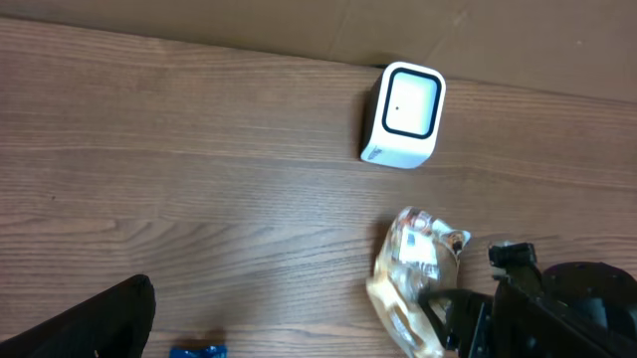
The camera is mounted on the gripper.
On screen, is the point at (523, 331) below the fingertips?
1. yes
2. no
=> 1
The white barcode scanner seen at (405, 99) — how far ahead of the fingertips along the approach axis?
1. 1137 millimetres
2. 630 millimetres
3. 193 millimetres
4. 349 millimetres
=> 4
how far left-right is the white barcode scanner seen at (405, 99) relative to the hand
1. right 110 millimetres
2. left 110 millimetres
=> 1
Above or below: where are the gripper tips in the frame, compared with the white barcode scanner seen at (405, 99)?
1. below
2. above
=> 1
